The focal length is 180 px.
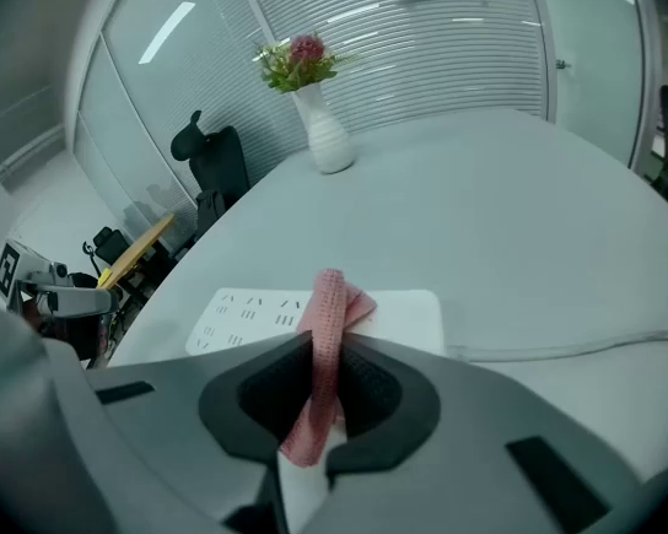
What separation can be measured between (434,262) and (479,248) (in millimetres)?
48

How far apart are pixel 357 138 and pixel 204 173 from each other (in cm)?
86.6

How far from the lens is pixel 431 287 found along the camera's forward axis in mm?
148

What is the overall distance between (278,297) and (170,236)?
2.407m

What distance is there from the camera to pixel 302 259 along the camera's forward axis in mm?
232

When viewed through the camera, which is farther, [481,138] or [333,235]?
[481,138]

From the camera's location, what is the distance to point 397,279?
16.7cm

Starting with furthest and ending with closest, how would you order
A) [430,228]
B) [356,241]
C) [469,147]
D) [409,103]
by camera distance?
[409,103] > [469,147] > [356,241] > [430,228]

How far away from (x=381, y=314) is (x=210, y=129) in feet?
4.133

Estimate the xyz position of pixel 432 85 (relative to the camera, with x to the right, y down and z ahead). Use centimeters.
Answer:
(39.6, -68.4, 46.4)

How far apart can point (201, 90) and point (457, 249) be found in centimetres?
129.2

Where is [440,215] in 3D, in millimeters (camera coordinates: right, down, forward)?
(128, -59, 199)

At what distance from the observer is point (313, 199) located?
0.341m

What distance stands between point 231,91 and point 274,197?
77.0 cm

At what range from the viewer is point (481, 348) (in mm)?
105

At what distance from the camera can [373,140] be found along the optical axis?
0.514 meters

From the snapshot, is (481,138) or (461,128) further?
(461,128)

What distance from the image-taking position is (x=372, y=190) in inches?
11.38

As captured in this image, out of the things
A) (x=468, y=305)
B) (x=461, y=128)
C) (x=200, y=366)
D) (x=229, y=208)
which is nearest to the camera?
(x=200, y=366)

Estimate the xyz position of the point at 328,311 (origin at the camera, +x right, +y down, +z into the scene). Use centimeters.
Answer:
(-0.3, 2.3, 9.5)

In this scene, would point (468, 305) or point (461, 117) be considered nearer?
point (468, 305)

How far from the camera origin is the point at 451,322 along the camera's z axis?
12.4cm

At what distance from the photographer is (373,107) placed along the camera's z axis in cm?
58.2
